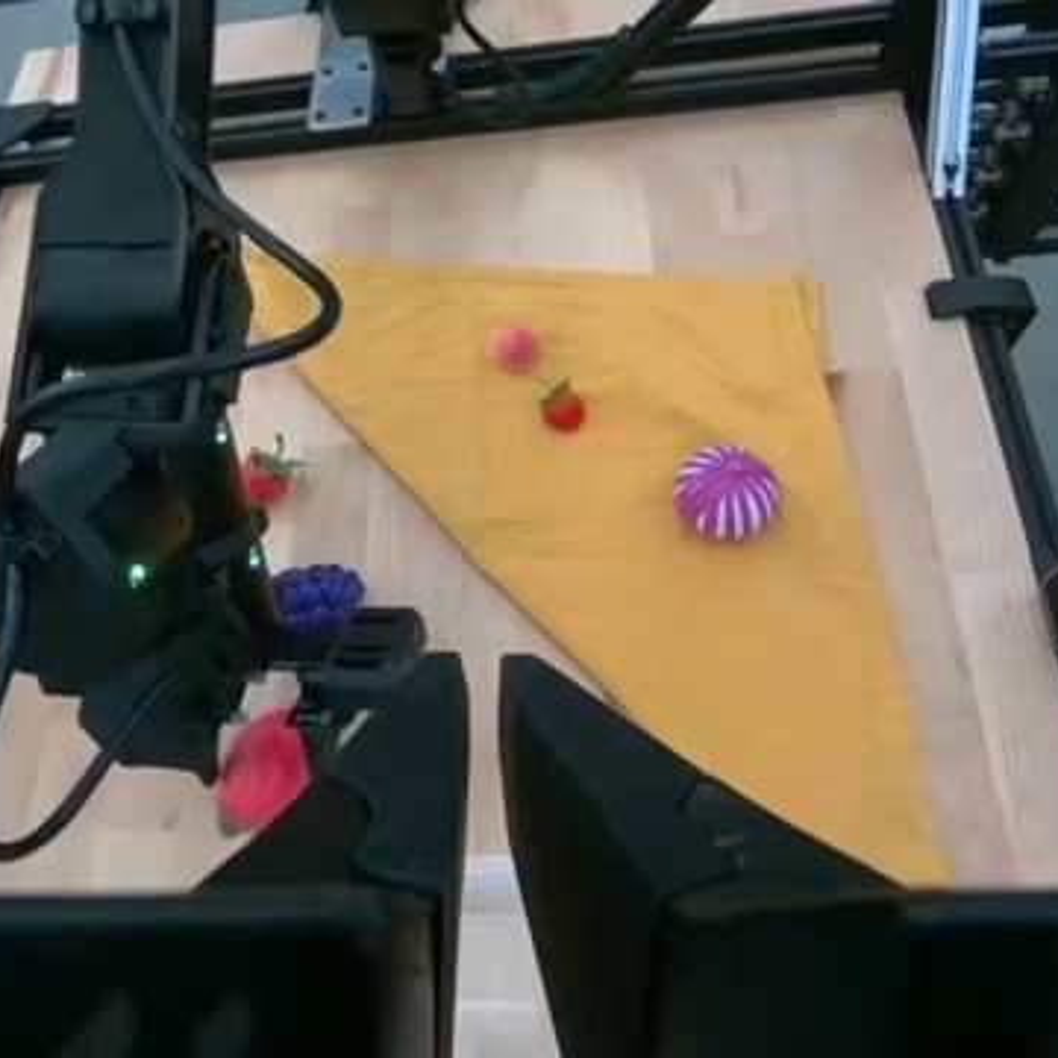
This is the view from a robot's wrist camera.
**Question:** If the image were flipped so that left becomes right, which side of the small strawberry at x=268, y=471 would the purple striped ball be on, left or right?
**Answer:** left

**Question:** From the camera's view, which side of the small strawberry at x=268, y=471 should you push, right or left, to slide it away from the purple striped ball?
**Answer:** right

